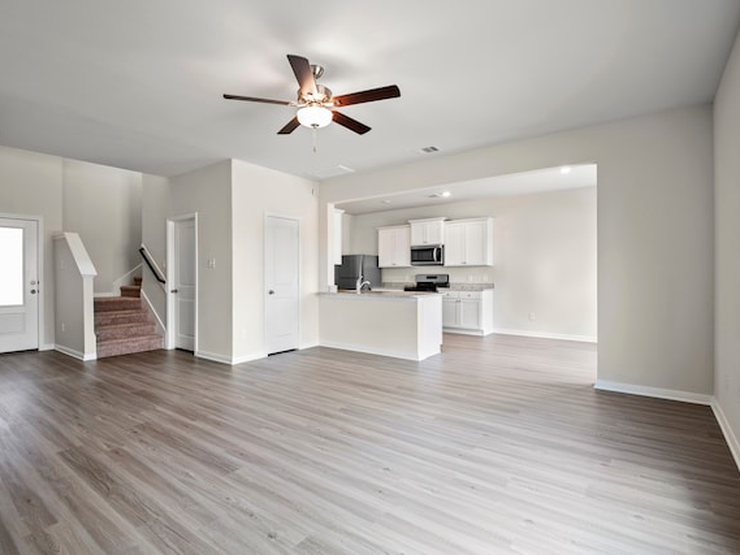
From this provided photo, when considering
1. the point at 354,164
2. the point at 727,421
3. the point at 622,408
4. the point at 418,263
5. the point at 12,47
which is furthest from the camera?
the point at 418,263

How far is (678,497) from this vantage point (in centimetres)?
219

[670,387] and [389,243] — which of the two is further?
[389,243]

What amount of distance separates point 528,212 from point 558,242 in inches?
30.3

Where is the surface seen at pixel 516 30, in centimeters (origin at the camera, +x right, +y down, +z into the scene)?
(92, -156, 253)

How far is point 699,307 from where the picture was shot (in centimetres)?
370

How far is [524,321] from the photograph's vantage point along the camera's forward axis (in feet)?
25.2

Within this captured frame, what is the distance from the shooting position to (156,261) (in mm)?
6291

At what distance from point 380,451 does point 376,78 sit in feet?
9.10

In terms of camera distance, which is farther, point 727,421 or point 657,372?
point 657,372

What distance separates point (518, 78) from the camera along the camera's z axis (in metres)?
3.16

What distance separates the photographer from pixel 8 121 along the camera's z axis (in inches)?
144

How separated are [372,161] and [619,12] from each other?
3321 millimetres

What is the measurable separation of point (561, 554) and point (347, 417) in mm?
1850

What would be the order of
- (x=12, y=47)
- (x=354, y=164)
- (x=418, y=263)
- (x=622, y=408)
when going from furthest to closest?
(x=418, y=263) > (x=354, y=164) > (x=622, y=408) > (x=12, y=47)

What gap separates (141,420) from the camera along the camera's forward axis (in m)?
3.13

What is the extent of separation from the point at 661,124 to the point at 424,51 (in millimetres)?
2609

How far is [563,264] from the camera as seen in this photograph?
7263mm

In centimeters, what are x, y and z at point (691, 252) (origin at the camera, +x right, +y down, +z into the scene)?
(290, -22, 372)

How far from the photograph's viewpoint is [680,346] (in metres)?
3.78

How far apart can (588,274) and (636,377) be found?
3.41 metres

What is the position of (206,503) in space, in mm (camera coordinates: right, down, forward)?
(-862, 1186, 2024)

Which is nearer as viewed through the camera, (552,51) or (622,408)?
(552,51)
